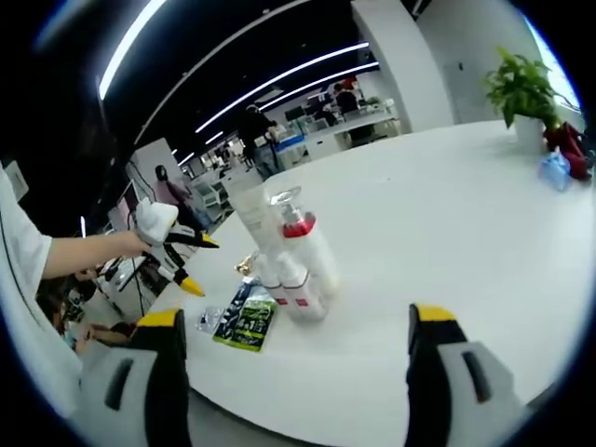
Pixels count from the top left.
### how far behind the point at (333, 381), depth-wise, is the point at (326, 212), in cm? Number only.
34.7

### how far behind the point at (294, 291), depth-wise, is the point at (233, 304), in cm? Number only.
12.4

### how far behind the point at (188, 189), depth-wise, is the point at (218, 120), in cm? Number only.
110.9

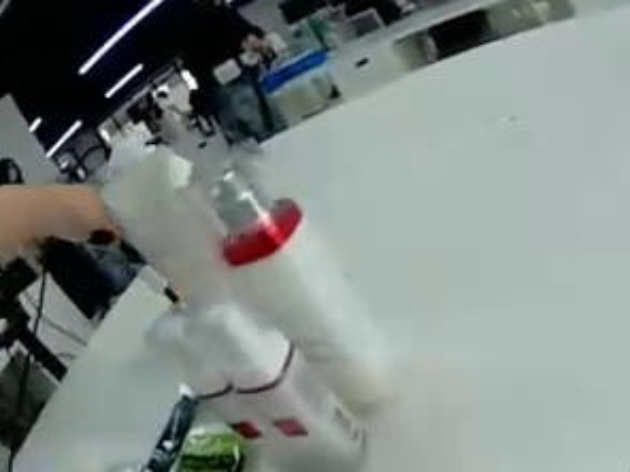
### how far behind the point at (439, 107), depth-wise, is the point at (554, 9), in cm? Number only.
162.3

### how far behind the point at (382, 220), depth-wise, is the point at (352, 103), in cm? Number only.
62.9

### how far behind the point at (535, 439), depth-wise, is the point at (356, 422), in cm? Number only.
7.2

